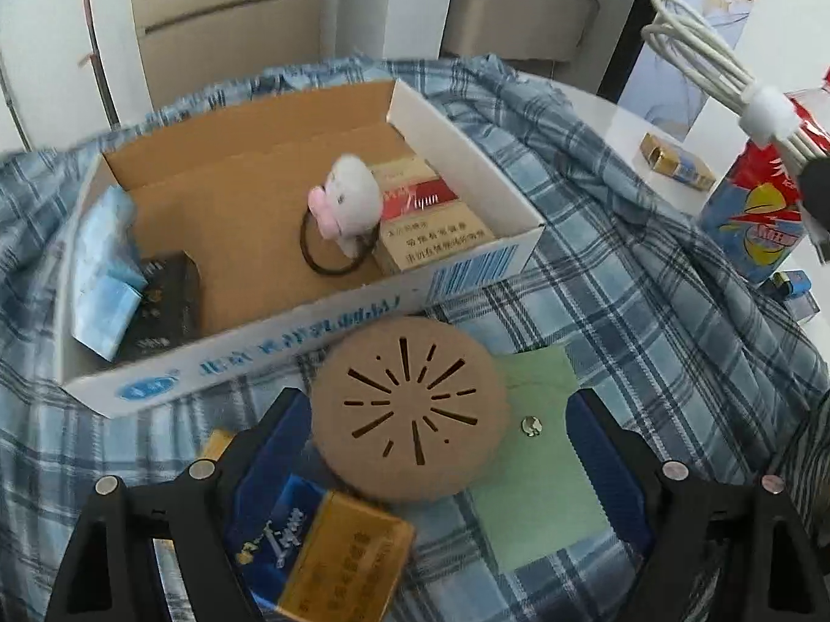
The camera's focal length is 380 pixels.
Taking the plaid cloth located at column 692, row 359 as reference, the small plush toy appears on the left side in the photo.
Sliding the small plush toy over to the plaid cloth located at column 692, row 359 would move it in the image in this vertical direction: down.
